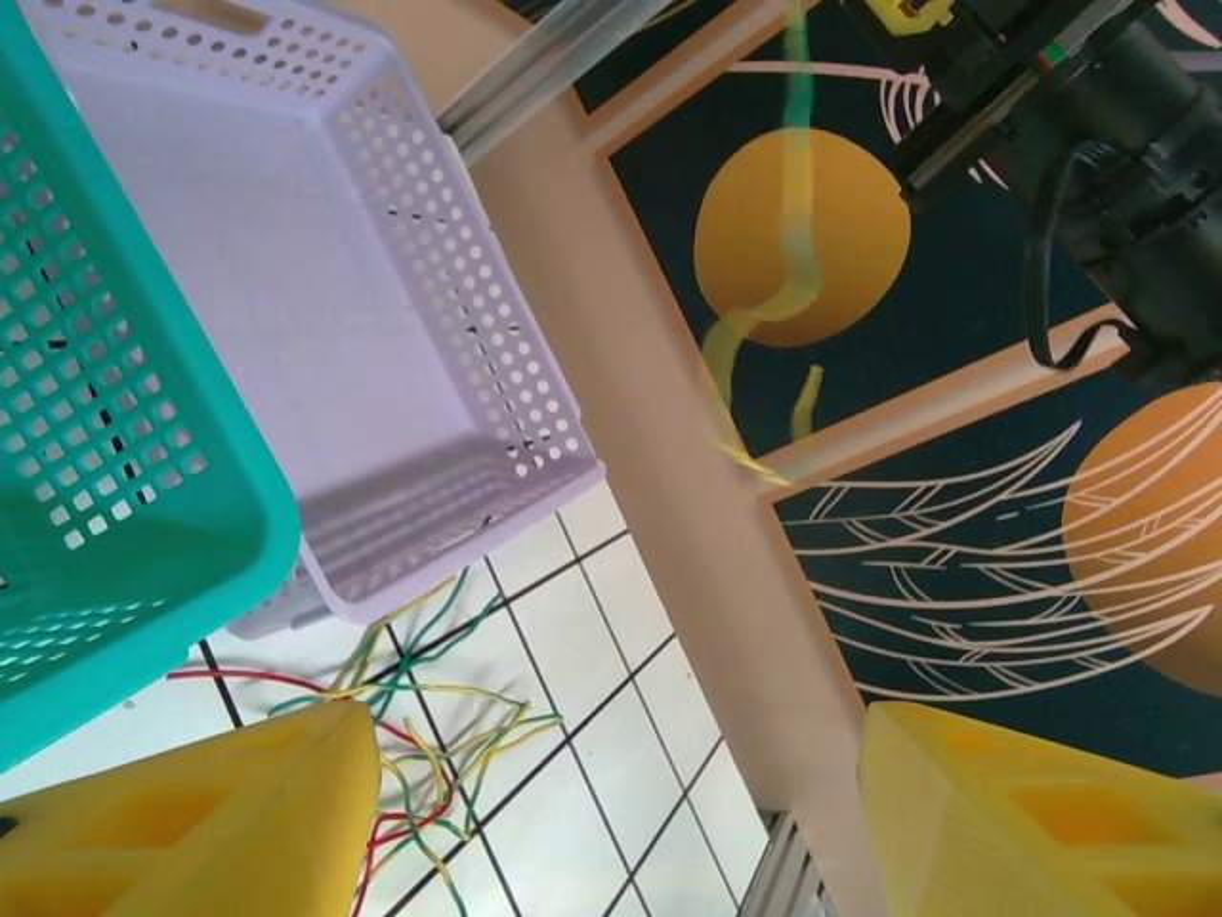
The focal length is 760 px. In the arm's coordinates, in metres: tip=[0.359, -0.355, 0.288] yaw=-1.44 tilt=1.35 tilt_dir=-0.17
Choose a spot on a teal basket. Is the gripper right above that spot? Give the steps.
Teal basket: pixel (94, 440)
Going straight down, the gripper lands: left of the image
Gap right in the image ≈ -0.031 m (as if seen from straight overhead; perspective puts the point's pixel right of the landing spot)
Gap up in the image ≈ 0.153 m
Image right, in the arm's axes = (cos(yaw), sin(yaw)) = (cos(-1.44), sin(-1.44)) = (0.130, -0.991)
Image up, in the arm's axes = (-sin(yaw), cos(yaw)) = (0.991, 0.130)
Move = gap right × image right + gap up × image up = -0.031 × (0.130, -0.991) + 0.153 × (0.991, 0.130) = (0.148, 0.051) m
Target = tip + move = (0.359, -0.355) + (0.148, 0.051) = (0.507, -0.304) m
Distance to move = √(0.148² + 0.051²) = 0.157 m
Lined up (within 0.02 m)? 0.157 ≥ 0.02, so no
